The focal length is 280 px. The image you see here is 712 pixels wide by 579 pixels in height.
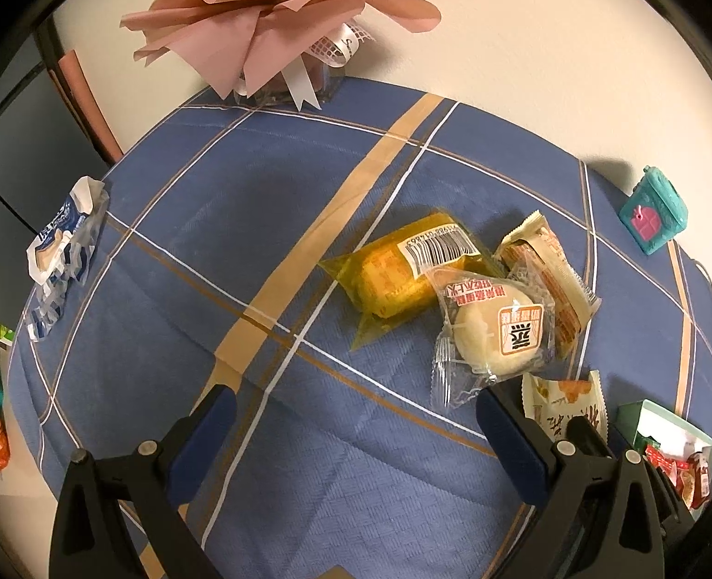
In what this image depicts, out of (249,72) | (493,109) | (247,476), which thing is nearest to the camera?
(247,476)

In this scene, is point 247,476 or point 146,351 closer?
point 247,476

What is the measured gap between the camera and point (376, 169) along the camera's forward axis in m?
0.246

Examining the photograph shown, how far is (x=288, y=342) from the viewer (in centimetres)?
17.9

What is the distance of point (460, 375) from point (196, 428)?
12.9cm

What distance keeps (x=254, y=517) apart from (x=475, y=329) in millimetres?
177

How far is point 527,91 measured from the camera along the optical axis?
0.253 meters

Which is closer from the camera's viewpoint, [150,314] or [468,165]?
[150,314]

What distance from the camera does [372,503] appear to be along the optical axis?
5.31 inches

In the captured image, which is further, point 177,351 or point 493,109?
point 493,109

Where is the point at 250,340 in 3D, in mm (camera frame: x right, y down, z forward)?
(-71, 34, 179)

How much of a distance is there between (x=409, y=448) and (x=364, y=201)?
188mm

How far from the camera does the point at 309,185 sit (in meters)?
0.241

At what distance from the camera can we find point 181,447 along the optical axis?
0.060 m

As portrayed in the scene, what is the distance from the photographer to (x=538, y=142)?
0.932 ft

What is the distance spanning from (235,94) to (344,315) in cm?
32.3

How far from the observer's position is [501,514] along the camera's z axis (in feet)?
0.409

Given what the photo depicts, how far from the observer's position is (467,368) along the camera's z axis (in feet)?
0.457

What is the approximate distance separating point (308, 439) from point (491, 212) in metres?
0.228

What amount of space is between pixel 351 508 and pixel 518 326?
0.144 meters

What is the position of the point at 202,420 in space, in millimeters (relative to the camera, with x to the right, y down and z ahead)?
(-49, 40, 73)

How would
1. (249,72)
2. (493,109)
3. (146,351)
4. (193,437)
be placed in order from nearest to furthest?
(193,437) < (146,351) < (249,72) < (493,109)

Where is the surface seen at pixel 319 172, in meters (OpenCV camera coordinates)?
(-0.033, -0.110, 0.248)
